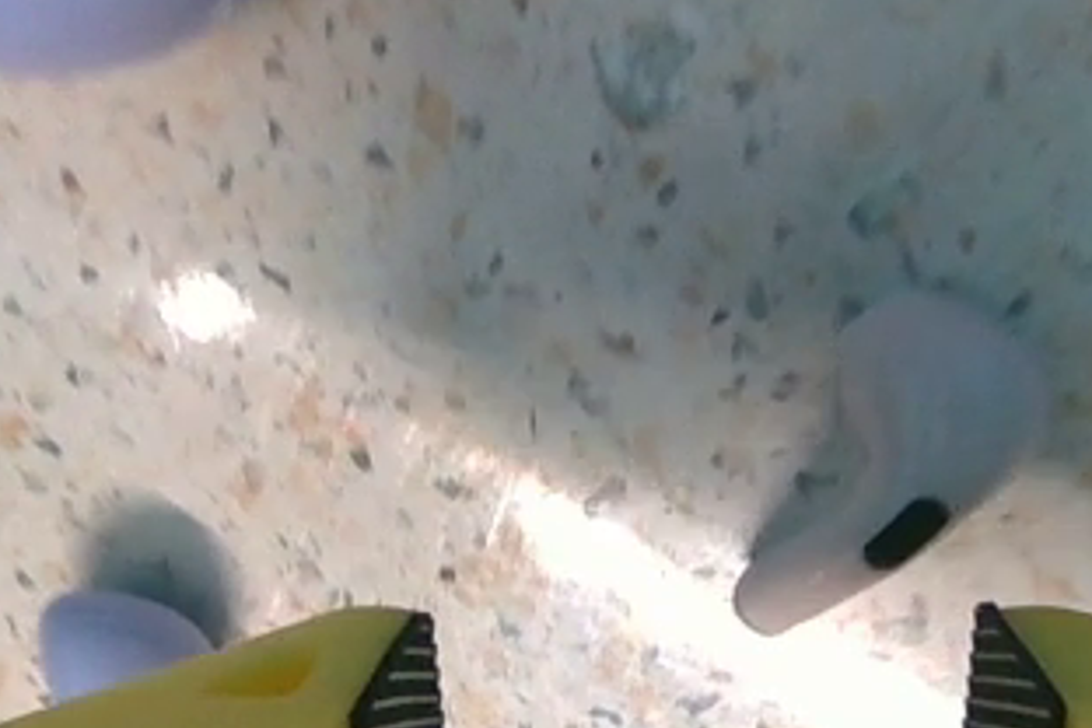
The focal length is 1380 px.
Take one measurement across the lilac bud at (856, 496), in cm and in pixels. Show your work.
Actual size ≈ 3.3 cm
Endpoints: (757, 629), (988, 321)
Apparent size = sqrt((988 - 757)^2 + (629 - 321)^2) = 385 px
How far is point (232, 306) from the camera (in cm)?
12.2
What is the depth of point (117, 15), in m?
0.101
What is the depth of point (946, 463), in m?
0.106
